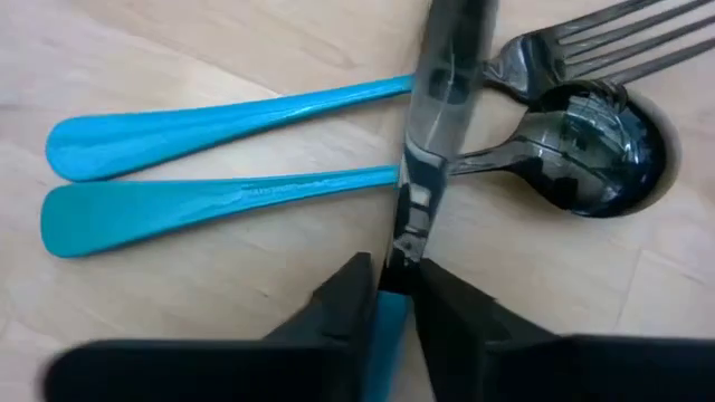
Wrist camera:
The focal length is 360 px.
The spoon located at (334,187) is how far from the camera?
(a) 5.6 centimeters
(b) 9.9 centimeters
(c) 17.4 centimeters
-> b
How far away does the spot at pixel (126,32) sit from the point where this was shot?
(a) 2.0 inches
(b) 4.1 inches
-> b
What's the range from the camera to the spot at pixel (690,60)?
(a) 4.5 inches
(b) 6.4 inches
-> a
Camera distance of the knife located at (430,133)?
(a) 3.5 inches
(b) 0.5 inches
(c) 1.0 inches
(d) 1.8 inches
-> a
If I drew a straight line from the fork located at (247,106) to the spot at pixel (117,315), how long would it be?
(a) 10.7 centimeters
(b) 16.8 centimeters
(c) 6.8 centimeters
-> c
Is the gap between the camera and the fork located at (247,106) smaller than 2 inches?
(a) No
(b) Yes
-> a
